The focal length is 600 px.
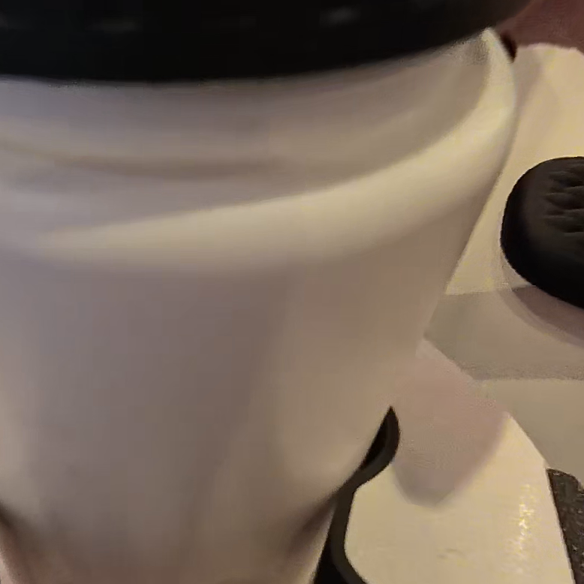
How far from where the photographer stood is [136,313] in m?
0.048

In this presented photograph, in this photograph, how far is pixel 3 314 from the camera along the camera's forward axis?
0.048 metres

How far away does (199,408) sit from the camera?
2.25 inches

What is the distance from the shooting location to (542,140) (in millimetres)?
466

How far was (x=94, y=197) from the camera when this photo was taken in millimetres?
44

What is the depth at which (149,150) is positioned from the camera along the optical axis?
0.043 metres
